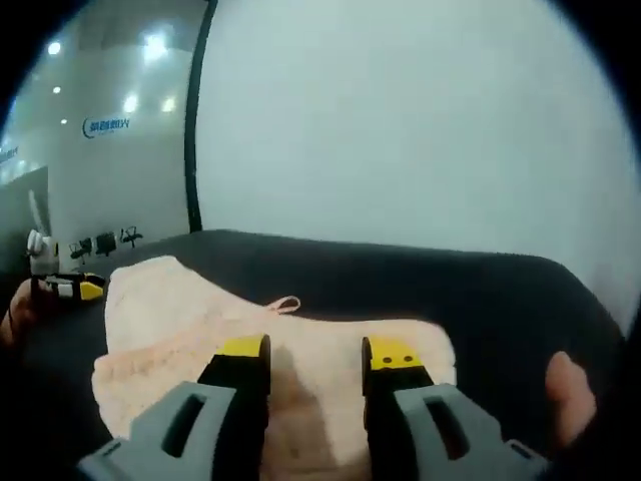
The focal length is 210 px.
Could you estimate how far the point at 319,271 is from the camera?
1.009 feet

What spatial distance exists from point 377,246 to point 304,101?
1.281 feet

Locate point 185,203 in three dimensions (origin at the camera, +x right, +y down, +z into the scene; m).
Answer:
(-0.633, -0.170, 0.843)

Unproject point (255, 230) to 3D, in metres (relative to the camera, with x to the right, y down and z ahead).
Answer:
(-0.206, -0.029, 0.659)

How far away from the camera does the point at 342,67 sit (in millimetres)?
368

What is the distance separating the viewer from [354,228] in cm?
46.4

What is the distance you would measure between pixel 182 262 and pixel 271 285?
0.25 metres

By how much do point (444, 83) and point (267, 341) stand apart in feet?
1.56

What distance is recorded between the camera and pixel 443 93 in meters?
0.28

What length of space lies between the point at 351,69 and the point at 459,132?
0.27 metres

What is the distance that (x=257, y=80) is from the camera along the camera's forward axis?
503 mm

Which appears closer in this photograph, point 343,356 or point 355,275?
point 343,356

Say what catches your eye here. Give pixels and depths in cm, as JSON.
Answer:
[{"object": "towel", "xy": [180, 321], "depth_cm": 16.8}]

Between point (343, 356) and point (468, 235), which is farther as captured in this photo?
point (468, 235)

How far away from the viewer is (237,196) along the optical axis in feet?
2.22

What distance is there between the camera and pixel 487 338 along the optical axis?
11.7cm

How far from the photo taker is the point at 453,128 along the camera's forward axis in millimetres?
292

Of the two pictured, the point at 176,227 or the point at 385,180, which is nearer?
the point at 385,180
